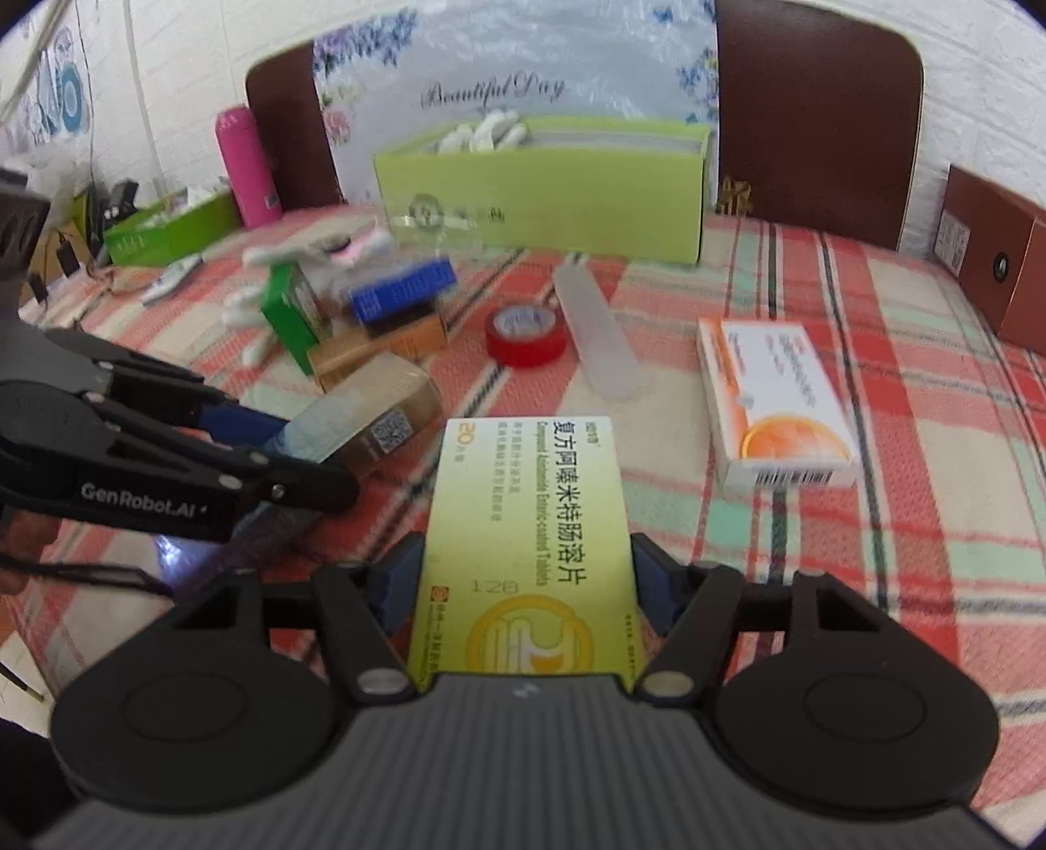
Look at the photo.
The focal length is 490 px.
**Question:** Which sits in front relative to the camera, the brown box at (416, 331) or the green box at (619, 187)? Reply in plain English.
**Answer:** Measured from the camera, the closer of the brown box at (416, 331) and the green box at (619, 187) is the brown box.

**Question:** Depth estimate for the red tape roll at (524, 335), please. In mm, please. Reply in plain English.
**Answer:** The red tape roll at (524, 335) has a depth from the camera of 268 millimeters.

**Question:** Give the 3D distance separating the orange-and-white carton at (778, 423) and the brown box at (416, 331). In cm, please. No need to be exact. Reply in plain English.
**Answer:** As the crow flies, the orange-and-white carton at (778, 423) to the brown box at (416, 331) is 20 centimeters.

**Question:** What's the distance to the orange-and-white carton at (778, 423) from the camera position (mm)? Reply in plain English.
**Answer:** The orange-and-white carton at (778, 423) is at a depth of 199 millimeters.

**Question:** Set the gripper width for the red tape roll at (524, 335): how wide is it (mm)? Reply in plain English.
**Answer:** The red tape roll at (524, 335) is roughly 46 millimeters across.

